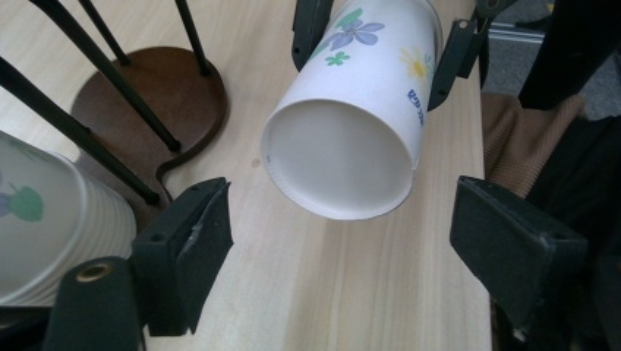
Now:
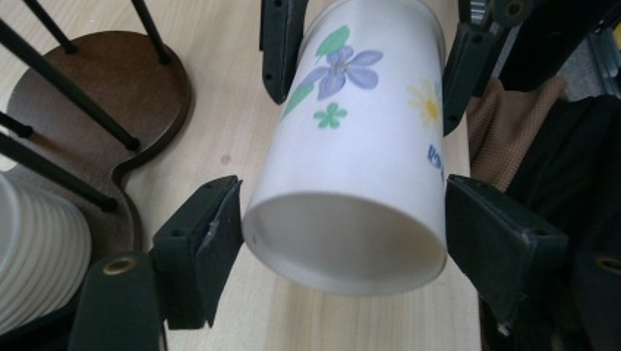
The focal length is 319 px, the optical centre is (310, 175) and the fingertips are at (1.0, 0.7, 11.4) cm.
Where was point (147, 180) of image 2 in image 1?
[185, 178]
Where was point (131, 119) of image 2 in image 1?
[173, 123]
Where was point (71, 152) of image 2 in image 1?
[121, 151]
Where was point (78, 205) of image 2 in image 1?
[126, 197]
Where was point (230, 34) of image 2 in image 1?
[263, 50]
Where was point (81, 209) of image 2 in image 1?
[128, 201]
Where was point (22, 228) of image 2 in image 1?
[88, 215]
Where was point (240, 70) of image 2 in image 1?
[271, 83]
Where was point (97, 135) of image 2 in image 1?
[144, 136]
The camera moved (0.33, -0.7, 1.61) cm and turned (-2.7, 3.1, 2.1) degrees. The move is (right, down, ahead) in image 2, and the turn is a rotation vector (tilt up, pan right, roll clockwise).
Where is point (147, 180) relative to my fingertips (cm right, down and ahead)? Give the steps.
Same point in image 1: (185, 178)
Lens distortion: small
Corrected for the turn = (185, 178) rotated by (2.7, -3.1, -2.1) degrees = (165, 168)
Disparity in x = 165 - 147 = 18 px
Pixels from centre = 165 - 310 = -145 px
Depth = (focal length · move right - pixels from centre · move ahead) / disparity = (319 · 0.33 - (-145) · 1.61) / 18 = (105.27 - (-233.45)) / 18 = 338.72 / 18 = 18.8 cm
Right of the camera = (x - centre x) · depth / focal length = (147 - 310) · 18.8 / 319 = -9.6 cm
Down from the camera = (y - centre y) · depth / focal length = (180 - 175) · 18.8 / 319 = 0.3 cm
From the fingertips = (right, down, depth) - fingertips = (-9.6, 0.3, 18.8) - (1.0, 0.7, 11.4) = (-10.6, -0.4, 7.4) cm
Between the fingers? no
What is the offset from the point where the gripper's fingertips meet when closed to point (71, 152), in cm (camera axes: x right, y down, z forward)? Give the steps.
Same point in image 1: (121, 151)
Lens distortion: small
Corrected for the turn = (121, 151) rotated by (2.7, -3.1, -2.1) degrees = (95, 142)
Disparity in x = 95 - 71 = 24 px
Pixels from centre = 95 - 310 = -215 px
Depth = (focal length · move right - pixels from centre · move ahead) / disparity = (319 · 0.33 - (-215) · 1.61) / 24 = (105.27 - (-346.15)) / 24 = 451.42 / 24 = 18.8 cm
Right of the camera ≈ -14.3 cm
Down from the camera ≈ -1.4 cm
From the fingertips = (right, down, depth) - fingertips = (-14.3, -1.4, 18.8) - (1.0, 0.7, 11.4) = (-15.3, -2.1, 7.4) cm
Between the fingers? no
